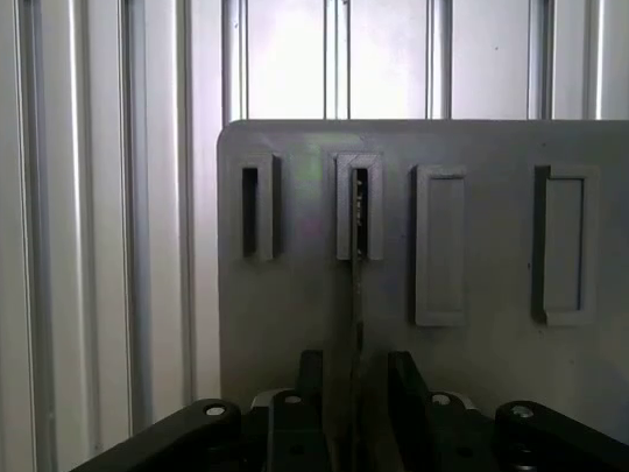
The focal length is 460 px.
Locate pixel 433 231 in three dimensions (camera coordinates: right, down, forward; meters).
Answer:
(0.043, -0.002, 0.164)

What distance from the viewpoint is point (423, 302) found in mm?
165

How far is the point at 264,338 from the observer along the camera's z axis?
178mm

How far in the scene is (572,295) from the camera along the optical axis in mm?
165

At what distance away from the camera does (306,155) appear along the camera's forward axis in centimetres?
17.2

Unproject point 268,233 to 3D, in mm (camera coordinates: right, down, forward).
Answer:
(-15, -1, 152)

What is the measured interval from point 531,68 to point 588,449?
145mm

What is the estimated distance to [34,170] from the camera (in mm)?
182

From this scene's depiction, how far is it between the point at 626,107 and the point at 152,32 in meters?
0.19

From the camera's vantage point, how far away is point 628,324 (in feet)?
0.57

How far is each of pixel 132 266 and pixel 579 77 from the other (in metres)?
0.19

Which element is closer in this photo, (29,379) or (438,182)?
(438,182)

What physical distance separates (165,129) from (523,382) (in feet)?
0.56

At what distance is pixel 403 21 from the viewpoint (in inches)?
6.84

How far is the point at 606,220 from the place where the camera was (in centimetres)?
17.1

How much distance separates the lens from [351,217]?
0.495ft

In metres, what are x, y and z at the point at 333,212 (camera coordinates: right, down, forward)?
(0.007, -0.009, 0.173)

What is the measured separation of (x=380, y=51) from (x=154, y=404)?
16.6 centimetres

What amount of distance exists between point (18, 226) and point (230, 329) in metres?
0.09

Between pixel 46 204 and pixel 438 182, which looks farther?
pixel 46 204
